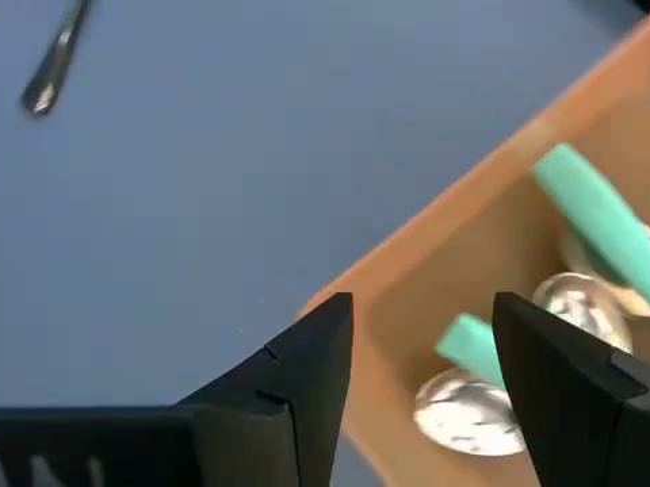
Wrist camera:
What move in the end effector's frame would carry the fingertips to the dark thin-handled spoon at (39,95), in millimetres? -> Shift 198 millimetres left, 49 millimetres up and 148 millimetres forward.
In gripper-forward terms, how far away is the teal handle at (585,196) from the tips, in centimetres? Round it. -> 7 centimetres along the approach axis.
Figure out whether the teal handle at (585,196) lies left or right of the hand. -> From what I can see, right.
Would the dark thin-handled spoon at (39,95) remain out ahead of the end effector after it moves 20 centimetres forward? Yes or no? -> No.
